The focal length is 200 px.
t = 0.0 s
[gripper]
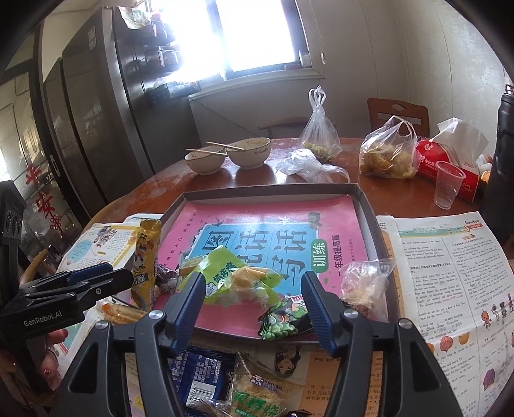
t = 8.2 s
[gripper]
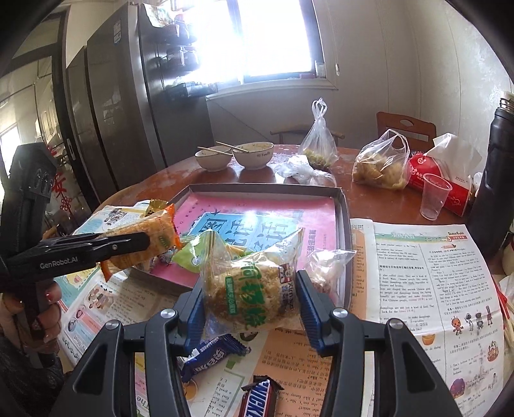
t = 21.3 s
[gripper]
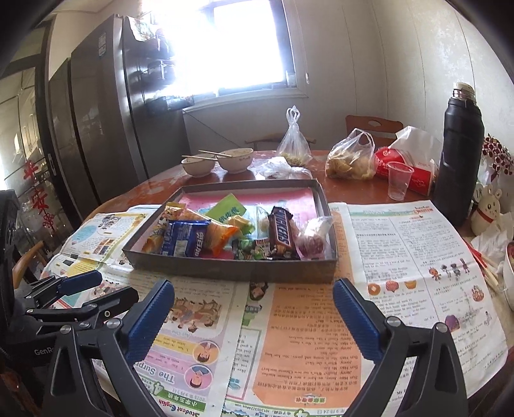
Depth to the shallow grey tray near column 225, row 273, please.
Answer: ~231 mm
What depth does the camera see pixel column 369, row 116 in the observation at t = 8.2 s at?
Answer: ~982 mm
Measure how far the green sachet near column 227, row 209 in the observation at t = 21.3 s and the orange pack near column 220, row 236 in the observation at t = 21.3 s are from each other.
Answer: ~69 mm
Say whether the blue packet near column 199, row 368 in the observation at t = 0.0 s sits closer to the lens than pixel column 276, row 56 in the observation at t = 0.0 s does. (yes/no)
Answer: yes
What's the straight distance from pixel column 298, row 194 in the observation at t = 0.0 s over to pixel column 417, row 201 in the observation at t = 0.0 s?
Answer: ~229 mm
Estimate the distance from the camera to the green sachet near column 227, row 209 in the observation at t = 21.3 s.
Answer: ~316 mm
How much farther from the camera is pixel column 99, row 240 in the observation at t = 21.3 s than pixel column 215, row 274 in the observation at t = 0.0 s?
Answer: 155 mm
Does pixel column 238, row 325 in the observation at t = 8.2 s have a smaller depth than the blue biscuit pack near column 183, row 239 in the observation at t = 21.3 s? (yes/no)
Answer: yes
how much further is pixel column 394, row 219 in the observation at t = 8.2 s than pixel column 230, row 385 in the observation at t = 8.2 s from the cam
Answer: ~150 mm
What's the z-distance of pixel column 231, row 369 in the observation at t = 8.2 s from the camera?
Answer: ~146 mm
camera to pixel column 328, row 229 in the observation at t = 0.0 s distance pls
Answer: ~245 mm
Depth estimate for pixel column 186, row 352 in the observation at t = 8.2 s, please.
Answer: ~64 mm
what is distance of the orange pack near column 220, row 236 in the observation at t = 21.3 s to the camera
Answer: ~260 mm
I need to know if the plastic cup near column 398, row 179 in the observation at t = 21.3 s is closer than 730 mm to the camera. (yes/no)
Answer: yes
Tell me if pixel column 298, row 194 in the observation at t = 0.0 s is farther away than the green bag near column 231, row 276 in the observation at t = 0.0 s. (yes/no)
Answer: yes
